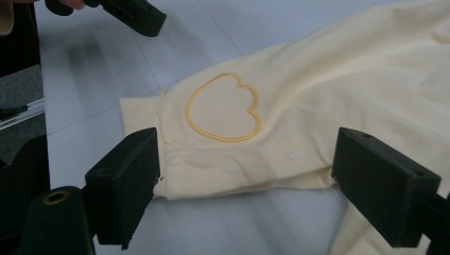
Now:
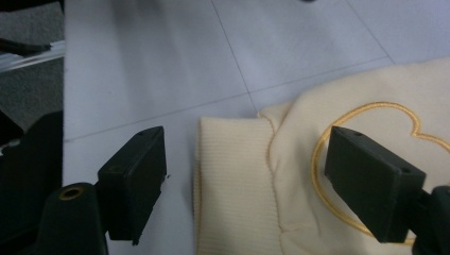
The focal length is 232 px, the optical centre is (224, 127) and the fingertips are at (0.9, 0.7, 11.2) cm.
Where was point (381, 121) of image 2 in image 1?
[223, 85]
